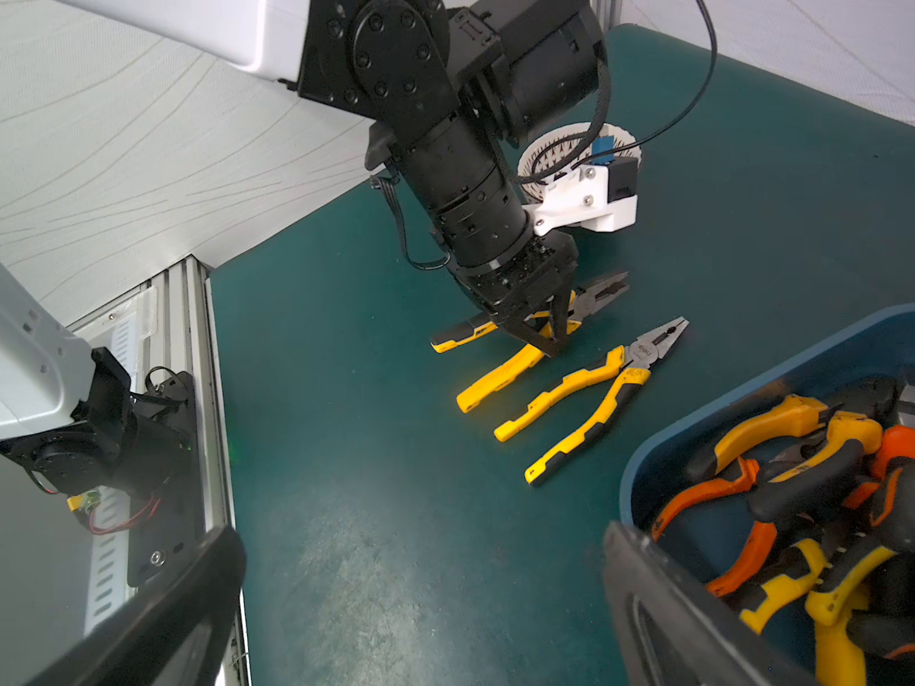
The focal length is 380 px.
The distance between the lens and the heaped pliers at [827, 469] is 210 millimetres.
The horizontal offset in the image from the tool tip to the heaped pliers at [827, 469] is 224 millimetres right.
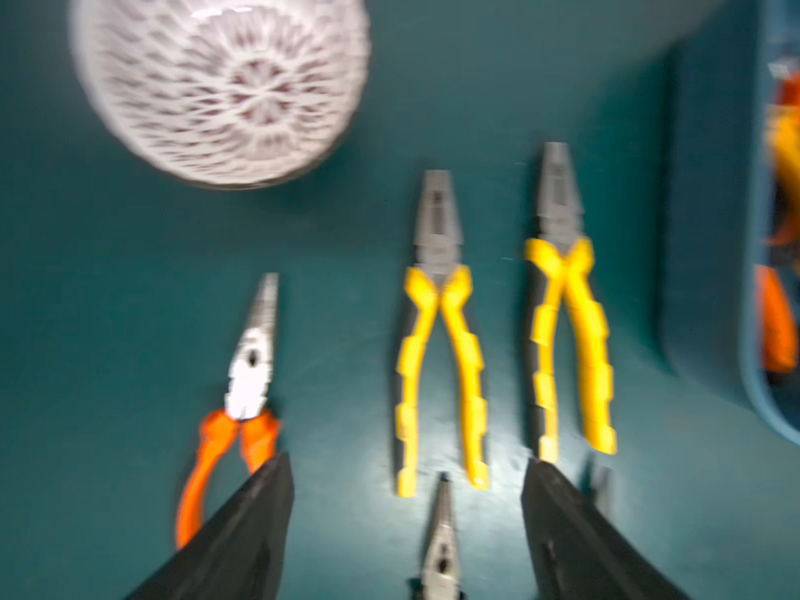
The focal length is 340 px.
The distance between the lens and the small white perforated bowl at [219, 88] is 174 millimetres.
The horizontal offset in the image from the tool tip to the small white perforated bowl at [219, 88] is 98 millimetres left.
